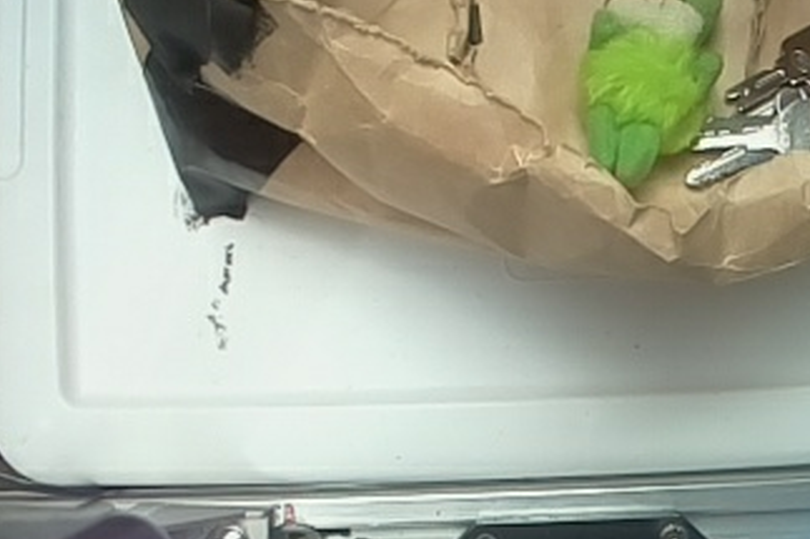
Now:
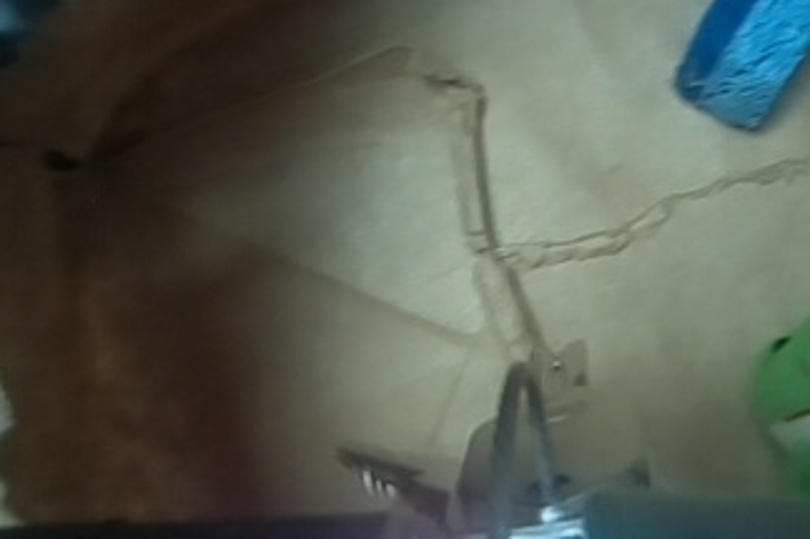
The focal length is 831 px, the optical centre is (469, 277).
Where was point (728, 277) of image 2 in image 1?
out of view
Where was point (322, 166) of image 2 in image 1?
out of view
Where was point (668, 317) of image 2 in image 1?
out of view
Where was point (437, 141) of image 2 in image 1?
out of view
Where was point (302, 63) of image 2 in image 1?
out of view
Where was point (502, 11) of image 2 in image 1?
out of view
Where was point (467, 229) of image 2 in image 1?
out of view
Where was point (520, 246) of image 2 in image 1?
out of view
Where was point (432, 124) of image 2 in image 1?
out of view
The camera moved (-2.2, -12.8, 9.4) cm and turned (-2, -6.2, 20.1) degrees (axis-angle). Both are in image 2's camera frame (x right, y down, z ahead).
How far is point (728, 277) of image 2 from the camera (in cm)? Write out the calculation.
In image 1: out of view, so can't triangulate
Estimated depth ≈ 18.6 cm
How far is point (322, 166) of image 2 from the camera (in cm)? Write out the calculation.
In image 1: out of view, so can't triangulate
Estimated depth ≈ 19.4 cm
